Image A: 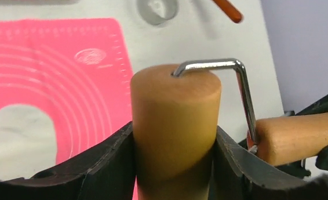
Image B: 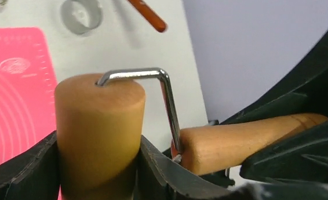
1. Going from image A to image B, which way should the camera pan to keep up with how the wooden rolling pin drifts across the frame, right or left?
left
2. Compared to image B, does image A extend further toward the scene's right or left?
left
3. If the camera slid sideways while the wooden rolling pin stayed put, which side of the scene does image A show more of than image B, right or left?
left
